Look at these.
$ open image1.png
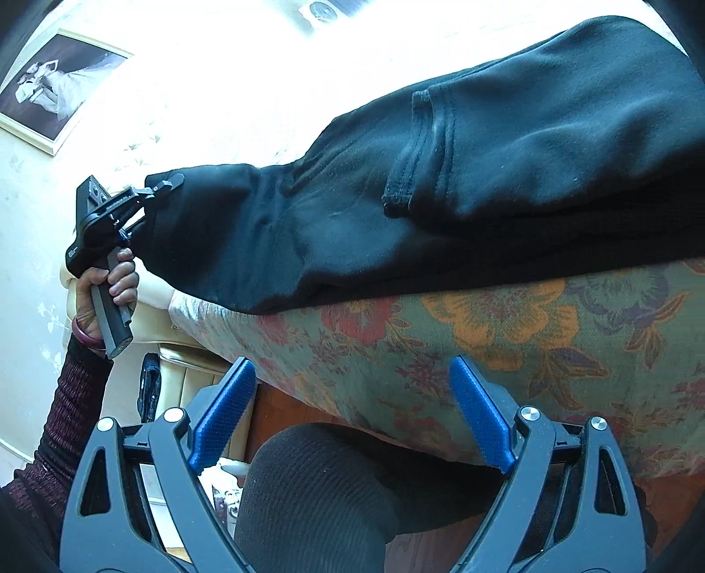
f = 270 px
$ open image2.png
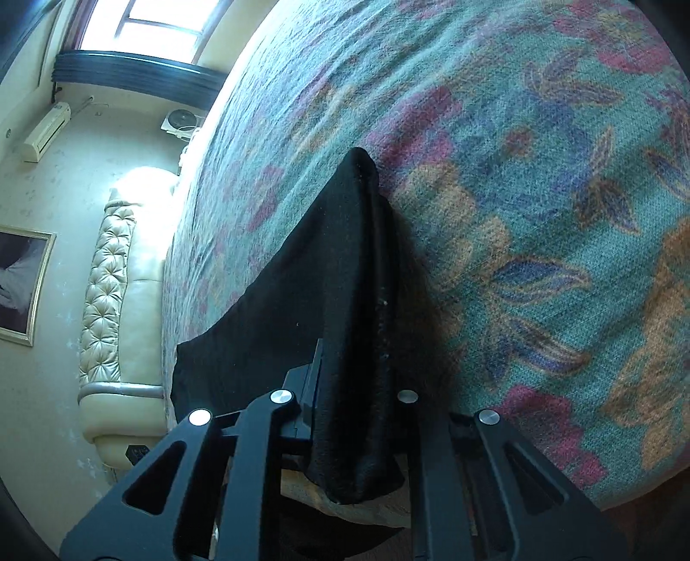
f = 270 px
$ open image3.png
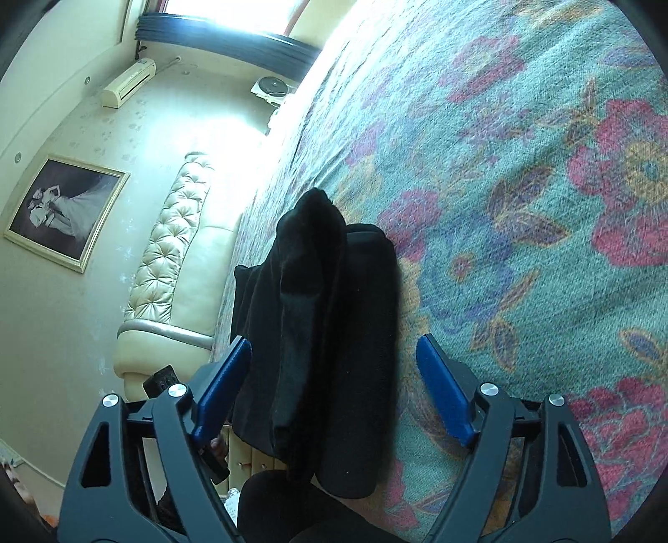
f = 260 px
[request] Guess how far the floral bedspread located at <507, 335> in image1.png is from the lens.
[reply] 11.6 centimetres
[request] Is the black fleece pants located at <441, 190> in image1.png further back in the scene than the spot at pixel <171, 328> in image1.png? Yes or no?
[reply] no
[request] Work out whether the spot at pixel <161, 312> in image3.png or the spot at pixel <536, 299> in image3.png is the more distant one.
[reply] the spot at pixel <161, 312> in image3.png
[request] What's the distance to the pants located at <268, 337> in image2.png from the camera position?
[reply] 20.8 centimetres
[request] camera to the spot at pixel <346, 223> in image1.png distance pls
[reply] 20.9 centimetres
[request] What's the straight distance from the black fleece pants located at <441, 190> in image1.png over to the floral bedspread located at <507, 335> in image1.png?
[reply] 7.6 centimetres
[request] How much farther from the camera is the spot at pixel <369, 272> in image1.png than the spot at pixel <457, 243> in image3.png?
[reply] 3.0 centimetres
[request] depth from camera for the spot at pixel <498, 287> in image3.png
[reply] 10.2 centimetres
